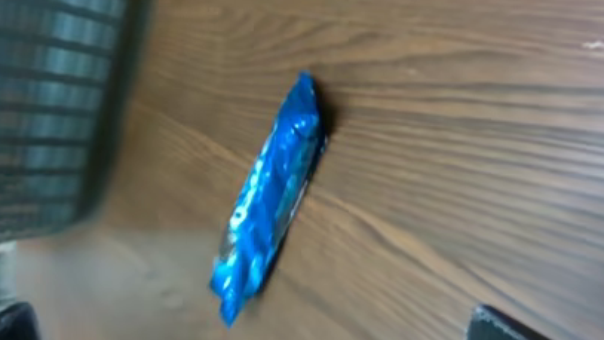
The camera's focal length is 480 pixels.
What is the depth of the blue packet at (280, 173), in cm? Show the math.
True size ≈ 18.3 cm
Edge pixels: (219, 312), (316, 93)
Apparent size = sqrt((316 - 219)^2 + (312 - 93)^2) = 240 px
Distance from the camera = focal length * true size / apparent size = 480 * 18.3 / 240 = 36.6 cm
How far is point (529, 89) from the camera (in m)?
0.257
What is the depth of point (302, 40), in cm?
38.2
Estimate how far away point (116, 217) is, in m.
0.576
